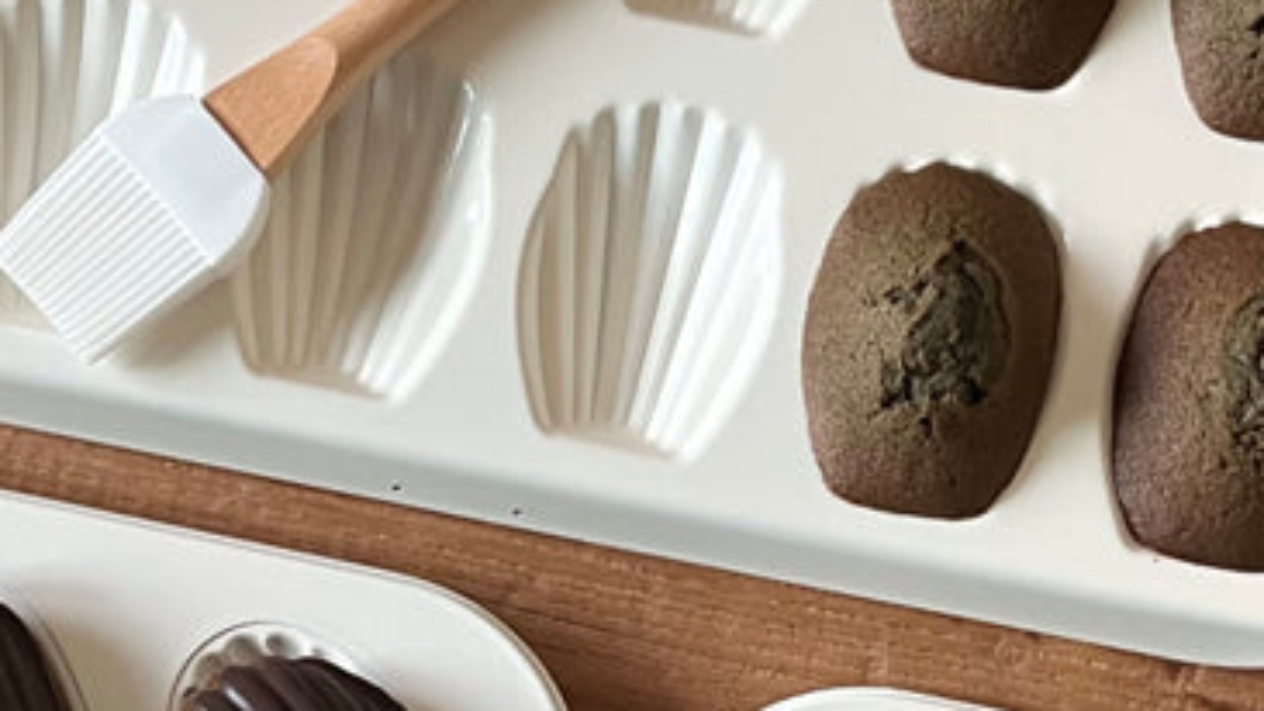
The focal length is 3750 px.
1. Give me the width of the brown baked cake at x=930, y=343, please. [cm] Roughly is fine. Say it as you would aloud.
five centimetres
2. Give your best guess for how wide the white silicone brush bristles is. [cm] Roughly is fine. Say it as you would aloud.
three centimetres
